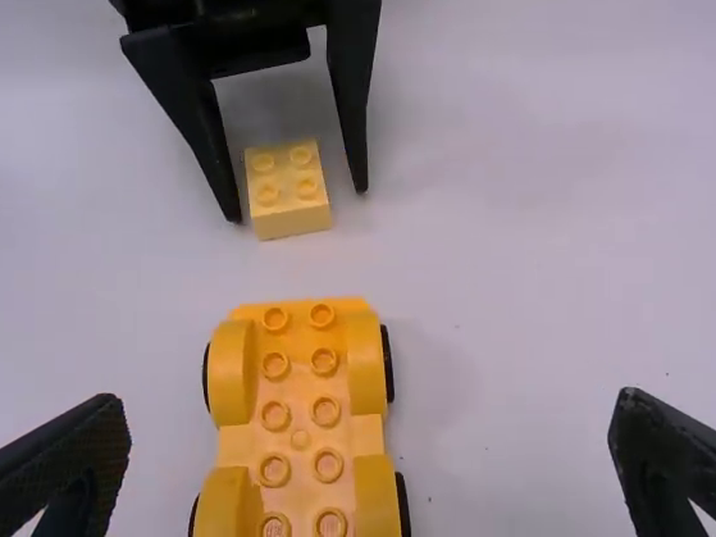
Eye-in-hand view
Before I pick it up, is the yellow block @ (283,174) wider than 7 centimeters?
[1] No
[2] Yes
1
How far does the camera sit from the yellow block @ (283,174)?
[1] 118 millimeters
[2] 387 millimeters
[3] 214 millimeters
3
